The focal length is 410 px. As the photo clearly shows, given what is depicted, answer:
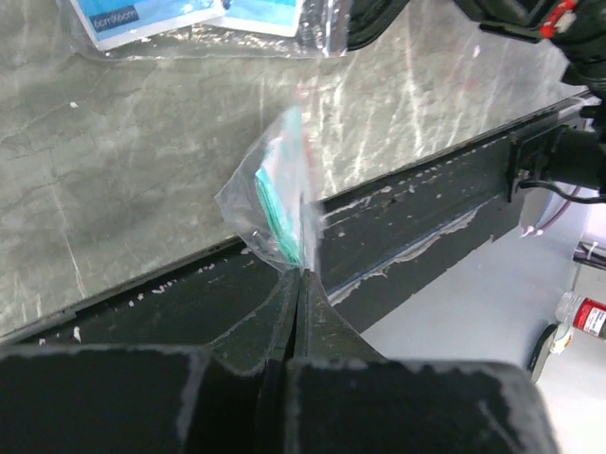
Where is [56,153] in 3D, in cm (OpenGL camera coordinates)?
(-9.5, 2.8, -16.1)

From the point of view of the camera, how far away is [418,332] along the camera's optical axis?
402mm

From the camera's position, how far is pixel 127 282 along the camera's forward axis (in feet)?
0.642

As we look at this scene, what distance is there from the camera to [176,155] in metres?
0.192

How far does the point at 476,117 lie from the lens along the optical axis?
0.354 metres

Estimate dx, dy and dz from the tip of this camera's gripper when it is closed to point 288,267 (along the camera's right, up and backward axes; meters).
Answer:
(-0.006, 0.003, -0.006)

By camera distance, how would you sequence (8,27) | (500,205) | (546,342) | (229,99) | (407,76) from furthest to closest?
(546,342) → (500,205) → (407,76) → (229,99) → (8,27)

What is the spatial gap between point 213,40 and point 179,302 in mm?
129

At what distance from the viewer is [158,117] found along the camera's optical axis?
18.1 centimetres

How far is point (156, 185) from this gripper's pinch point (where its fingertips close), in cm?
8.7

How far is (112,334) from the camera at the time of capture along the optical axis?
19.7 cm

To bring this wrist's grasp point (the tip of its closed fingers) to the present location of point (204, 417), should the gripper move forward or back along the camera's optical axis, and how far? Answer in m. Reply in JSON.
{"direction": "back", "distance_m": 0.112}

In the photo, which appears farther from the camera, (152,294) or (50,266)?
(152,294)

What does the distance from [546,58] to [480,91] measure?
0.129m

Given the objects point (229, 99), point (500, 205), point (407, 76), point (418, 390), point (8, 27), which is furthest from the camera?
point (500, 205)

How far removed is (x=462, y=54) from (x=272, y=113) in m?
0.184

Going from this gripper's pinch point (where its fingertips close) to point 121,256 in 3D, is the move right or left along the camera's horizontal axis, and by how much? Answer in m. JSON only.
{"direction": "left", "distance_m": 0.083}

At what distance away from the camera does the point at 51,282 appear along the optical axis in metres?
0.174

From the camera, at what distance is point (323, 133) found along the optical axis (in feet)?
0.803

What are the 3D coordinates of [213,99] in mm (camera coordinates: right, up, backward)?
(-42, 60, -195)

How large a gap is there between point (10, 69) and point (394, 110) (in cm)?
21.5

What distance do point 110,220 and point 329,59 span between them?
14.4 centimetres

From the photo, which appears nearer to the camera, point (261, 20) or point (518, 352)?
point (261, 20)

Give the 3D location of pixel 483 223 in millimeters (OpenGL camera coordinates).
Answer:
(188, 3, -417)

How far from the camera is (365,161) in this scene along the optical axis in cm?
27.7

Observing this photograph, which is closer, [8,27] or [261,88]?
[8,27]

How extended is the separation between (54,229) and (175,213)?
51mm
